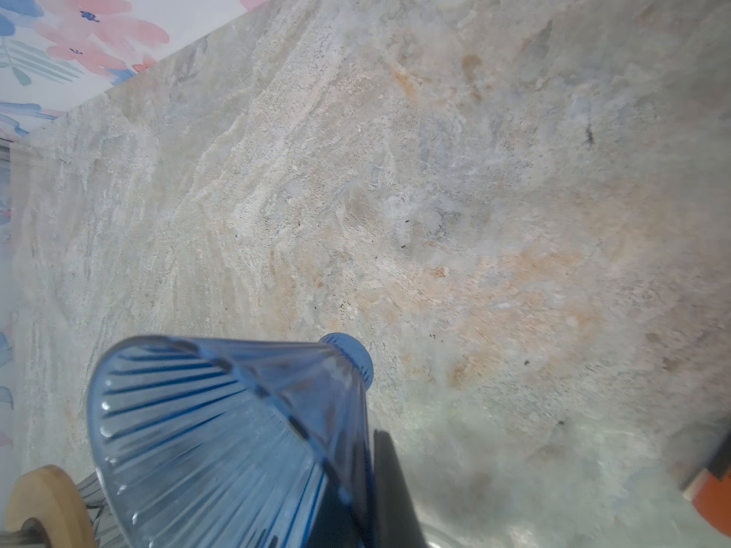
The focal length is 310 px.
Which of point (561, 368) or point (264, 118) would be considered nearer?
point (561, 368)

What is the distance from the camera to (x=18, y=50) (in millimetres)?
330

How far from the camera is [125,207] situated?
364 mm

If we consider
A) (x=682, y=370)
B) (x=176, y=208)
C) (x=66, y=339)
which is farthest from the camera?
(x=66, y=339)

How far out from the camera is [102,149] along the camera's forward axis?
388 millimetres

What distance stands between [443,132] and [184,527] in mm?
224

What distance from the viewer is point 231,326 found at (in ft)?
0.940

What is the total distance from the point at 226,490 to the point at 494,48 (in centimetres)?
25.1

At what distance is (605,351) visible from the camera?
164mm

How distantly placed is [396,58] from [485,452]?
0.249m

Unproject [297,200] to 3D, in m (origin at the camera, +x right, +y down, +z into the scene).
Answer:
(-0.056, -0.056, 0.253)

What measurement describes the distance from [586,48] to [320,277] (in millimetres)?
209

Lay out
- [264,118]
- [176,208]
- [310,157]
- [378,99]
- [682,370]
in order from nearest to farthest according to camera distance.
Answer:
1. [682,370]
2. [378,99]
3. [310,157]
4. [264,118]
5. [176,208]

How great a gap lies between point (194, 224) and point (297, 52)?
0.179 metres

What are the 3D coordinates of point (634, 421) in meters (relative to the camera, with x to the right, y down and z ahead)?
(0.137, 0.071, 0.159)

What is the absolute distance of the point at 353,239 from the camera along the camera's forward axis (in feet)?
0.757

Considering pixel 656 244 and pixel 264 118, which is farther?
pixel 264 118

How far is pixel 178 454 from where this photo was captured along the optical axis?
11.2 cm

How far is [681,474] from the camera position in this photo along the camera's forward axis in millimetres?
151

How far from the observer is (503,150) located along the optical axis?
0.186m

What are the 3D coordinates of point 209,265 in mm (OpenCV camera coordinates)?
(-151, -8, 300)

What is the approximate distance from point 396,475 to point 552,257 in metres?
0.150

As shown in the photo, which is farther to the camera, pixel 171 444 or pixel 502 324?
pixel 502 324
